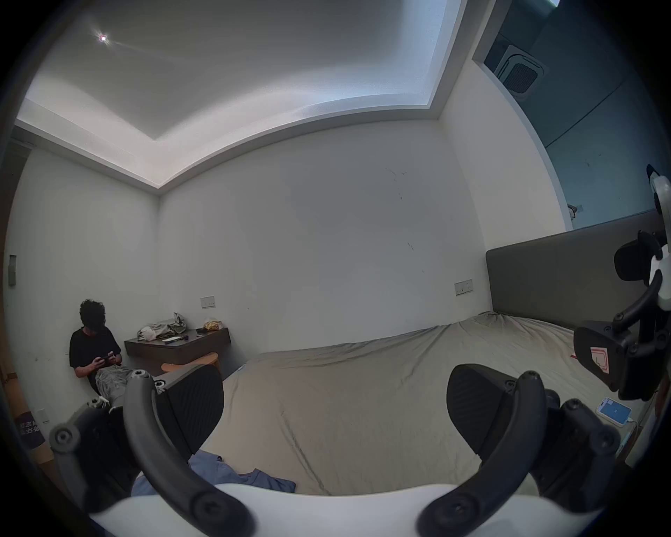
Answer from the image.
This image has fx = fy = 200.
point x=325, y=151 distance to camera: 59.9 in
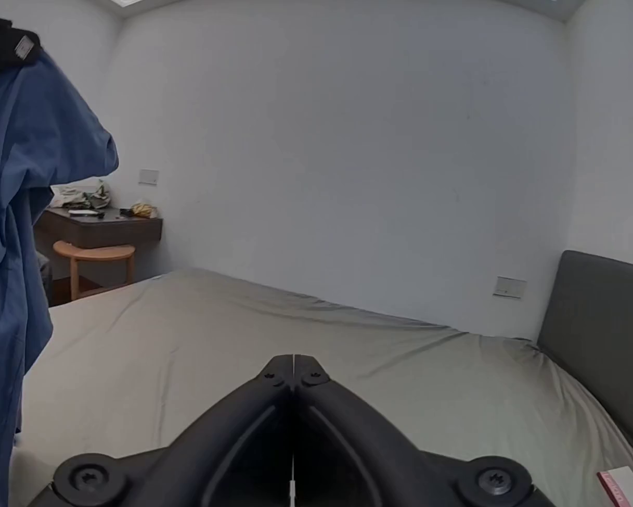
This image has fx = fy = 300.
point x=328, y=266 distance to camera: 58.3 in
